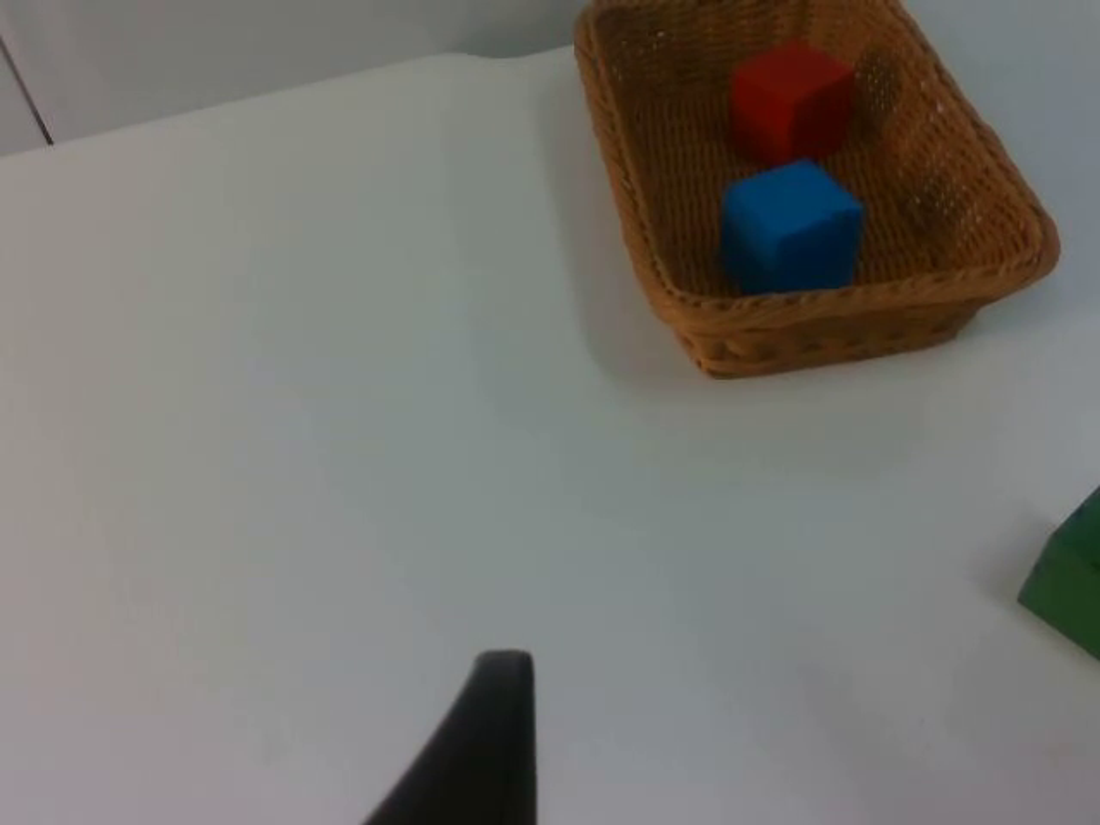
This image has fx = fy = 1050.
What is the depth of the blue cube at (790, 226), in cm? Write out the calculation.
Actual size ~ 6.8 cm
Opposite edges: (722, 226), (861, 226)
Size in pixels = 861 - 722 = 139 px
Depth = focal length * actual size / size in pixels = 1050 * 6.8 / 139 = 51.4 cm
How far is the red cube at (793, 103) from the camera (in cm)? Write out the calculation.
Actual size ~ 6.8 cm
Opposite edges: (731, 103), (853, 103)
Size in pixels = 853 - 731 = 122 px
Depth = focal length * actual size / size in pixels = 1050 * 6.8 / 122 = 58.5 cm
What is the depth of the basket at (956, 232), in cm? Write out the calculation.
Actual size ~ 19.9 cm
Opposite edges: (619, 208), (979, 118)
Size in pixels = sqrt((979 - 619)**2 + (208 - 118)**2) = 371 px
Depth = focal length * actual size / size in pixels = 1050 * 19.9 / 371 = 56.3 cm
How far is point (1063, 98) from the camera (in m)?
0.67
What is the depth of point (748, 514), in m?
0.48
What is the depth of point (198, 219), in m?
0.63
